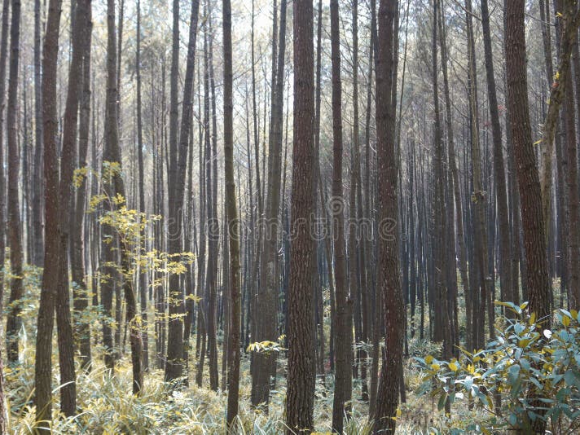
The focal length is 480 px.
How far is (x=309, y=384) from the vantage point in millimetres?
4252

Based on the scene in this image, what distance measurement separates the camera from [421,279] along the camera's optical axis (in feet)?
59.4

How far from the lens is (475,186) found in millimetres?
6750

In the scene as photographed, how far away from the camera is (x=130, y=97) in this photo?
54.6ft

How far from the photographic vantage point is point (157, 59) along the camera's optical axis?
12.5 metres

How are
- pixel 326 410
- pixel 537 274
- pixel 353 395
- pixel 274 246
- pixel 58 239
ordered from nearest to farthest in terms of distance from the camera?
pixel 537 274, pixel 58 239, pixel 274 246, pixel 326 410, pixel 353 395

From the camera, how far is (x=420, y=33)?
380 inches

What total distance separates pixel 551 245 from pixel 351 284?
13514 millimetres

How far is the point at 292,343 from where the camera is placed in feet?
13.8

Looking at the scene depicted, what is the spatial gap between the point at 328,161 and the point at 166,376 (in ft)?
31.6

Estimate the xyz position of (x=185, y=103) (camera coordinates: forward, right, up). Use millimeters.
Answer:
(7113, -1568, 1702)

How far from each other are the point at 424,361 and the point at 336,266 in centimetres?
292

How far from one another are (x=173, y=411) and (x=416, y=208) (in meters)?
15.2

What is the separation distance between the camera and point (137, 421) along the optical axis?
16.0 ft

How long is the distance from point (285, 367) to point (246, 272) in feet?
14.8

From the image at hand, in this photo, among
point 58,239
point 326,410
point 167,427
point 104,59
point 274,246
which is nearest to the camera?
point 58,239

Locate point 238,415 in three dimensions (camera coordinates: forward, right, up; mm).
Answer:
(4999, -544, -2086)

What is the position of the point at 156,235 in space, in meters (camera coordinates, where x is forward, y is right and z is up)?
(11.84, -3.32, -0.44)

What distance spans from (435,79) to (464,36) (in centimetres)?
294

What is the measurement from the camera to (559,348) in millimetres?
2646

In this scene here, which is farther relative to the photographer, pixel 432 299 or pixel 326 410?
pixel 432 299

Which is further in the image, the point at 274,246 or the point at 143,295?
the point at 143,295

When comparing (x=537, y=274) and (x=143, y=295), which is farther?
(x=143, y=295)
